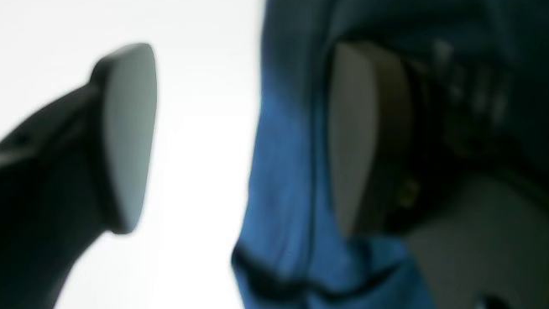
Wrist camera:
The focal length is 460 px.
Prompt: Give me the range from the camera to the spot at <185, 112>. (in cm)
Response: 18.9

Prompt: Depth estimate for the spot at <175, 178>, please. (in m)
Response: 0.197

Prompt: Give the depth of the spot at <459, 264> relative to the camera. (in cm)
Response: 8.3

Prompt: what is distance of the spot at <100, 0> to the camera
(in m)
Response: 0.203

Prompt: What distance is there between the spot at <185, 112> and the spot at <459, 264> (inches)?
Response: 5.2

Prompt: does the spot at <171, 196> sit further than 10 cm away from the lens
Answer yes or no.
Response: yes

